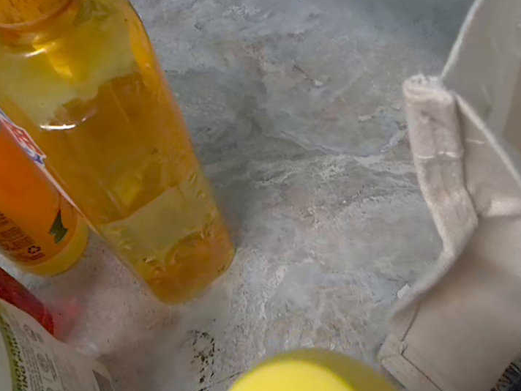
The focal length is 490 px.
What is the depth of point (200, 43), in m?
0.479
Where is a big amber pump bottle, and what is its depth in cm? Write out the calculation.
Position in the image: (62, 58)
Edge pixels: (39, 148), (155, 55)
Size in the image = sqrt((155 - 39)**2 + (148 - 55)**2) = 149 px
Real size ~ 5.8 cm
Depth = focal length * real size / size in the image = 490 * 5.8 / 149 = 19.1 cm
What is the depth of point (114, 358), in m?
0.322
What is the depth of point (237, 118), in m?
0.425
